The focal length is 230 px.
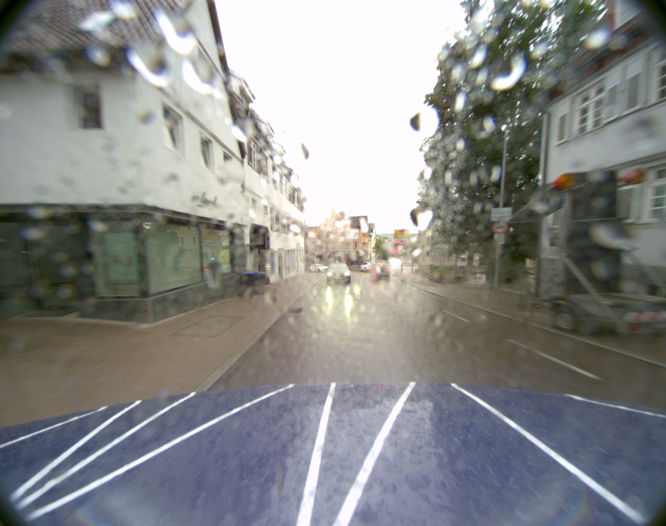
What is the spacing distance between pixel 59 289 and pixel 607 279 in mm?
15902

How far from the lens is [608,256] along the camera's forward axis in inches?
202

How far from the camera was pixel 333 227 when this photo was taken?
186 feet

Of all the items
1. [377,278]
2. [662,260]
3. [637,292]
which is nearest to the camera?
[662,260]

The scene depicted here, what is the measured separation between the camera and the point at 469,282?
69.8 ft

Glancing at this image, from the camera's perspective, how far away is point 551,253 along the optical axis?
28.1ft

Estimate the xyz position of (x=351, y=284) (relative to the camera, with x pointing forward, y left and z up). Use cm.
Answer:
(1691, -122, -137)

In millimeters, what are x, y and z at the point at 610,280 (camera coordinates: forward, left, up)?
(5189, -6136, -324)

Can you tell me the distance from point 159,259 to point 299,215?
2139 centimetres

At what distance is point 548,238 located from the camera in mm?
8565

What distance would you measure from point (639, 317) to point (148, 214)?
10.1 metres

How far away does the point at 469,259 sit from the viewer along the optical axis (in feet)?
158

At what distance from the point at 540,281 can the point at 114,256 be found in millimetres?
15324

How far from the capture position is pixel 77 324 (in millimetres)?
5232

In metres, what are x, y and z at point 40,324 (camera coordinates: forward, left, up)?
(5.25, 6.60, -1.32)

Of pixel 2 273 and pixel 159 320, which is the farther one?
pixel 2 273

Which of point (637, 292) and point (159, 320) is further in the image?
point (637, 292)

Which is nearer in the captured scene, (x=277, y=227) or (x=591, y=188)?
(x=591, y=188)

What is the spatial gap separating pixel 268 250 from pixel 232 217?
5825 millimetres

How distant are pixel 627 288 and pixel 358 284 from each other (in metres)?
12.1

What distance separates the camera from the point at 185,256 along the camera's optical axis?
7.10 metres

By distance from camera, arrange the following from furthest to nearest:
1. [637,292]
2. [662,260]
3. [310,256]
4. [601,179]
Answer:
[310,256]
[637,292]
[662,260]
[601,179]

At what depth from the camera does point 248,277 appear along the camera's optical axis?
9.65 meters
